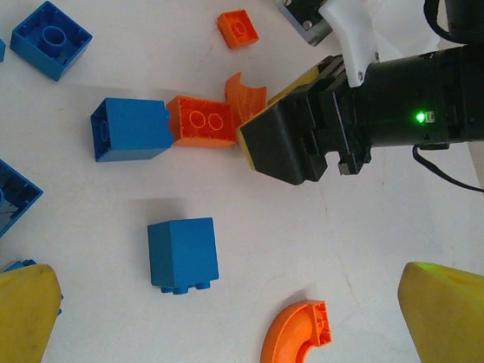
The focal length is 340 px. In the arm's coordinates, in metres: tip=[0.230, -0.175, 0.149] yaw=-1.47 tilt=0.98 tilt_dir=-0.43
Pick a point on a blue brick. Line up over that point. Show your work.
Blue brick: pixel (183, 255)
Spot straight below the gripper: (87, 280)
Gap right in the picture ≈ 0.046 m
Gap up in the picture ≈ 0.013 m
Picture right, in the arm's axes = (cos(yaw), sin(yaw)) = (cos(-1.47), sin(-1.47)) = (0.101, -0.995)
Picture up, in the arm's axes = (-sin(yaw), cos(yaw)) = (0.995, 0.101)
Move = gap right × picture right + gap up × picture up = 0.046 × (0.101, -0.995) + 0.013 × (0.995, 0.101) = (0.018, -0.044) m
Goal = tip + move = (0.230, -0.175) + (0.018, -0.044) = (0.248, -0.219) m
Distance to move = √(0.018² + (-0.044)²) = 0.048 m
Lined up already (within 0.02 m)? 0.048 ≥ 0.02, so no
